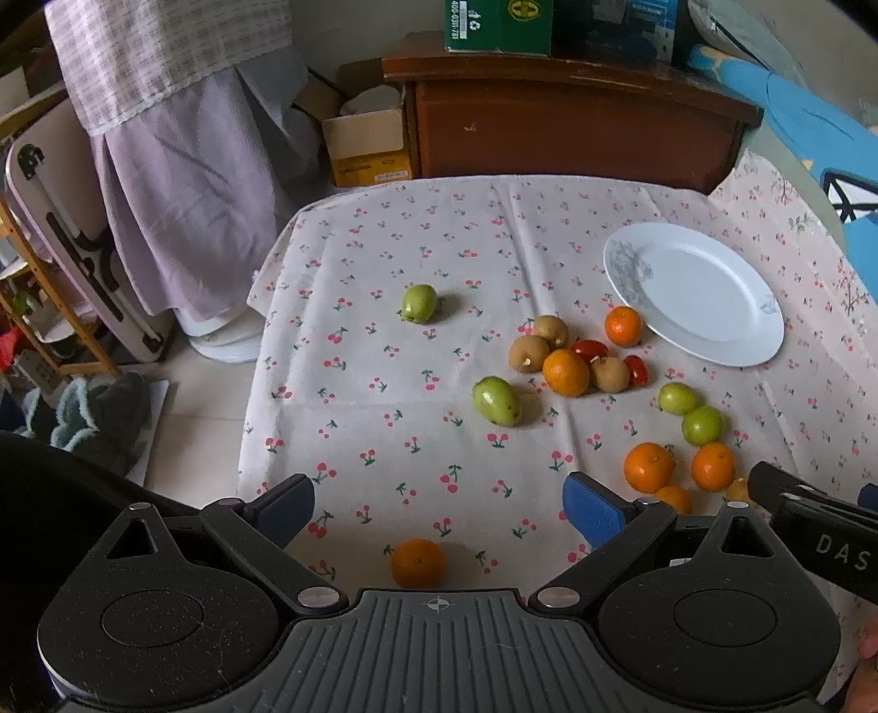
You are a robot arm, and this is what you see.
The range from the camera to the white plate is 13.4 inches.
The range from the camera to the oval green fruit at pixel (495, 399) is 10.2 inches.
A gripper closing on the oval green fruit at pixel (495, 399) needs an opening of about 1.4 inches.
